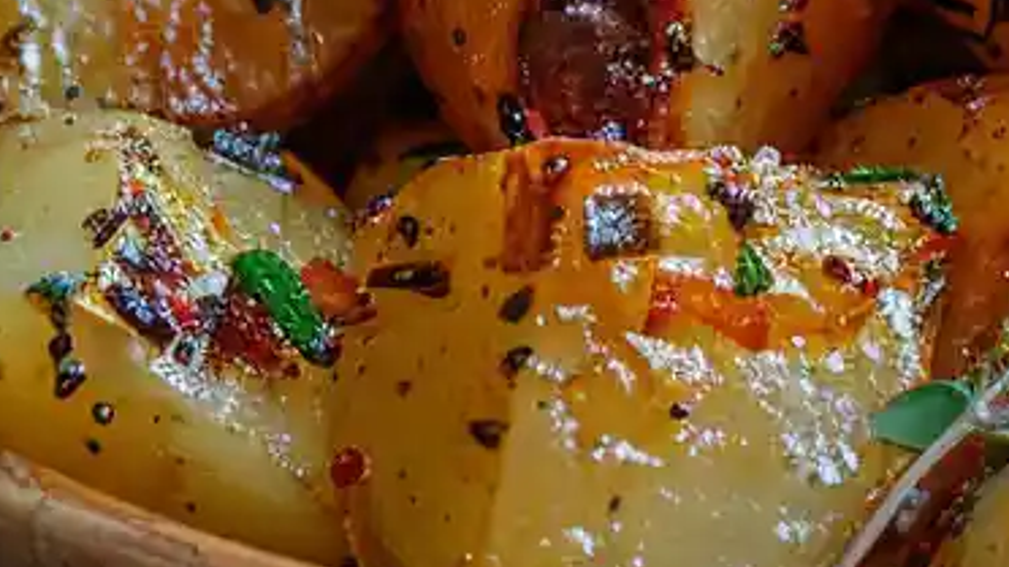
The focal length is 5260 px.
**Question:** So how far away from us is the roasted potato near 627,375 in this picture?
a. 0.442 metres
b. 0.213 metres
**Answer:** a

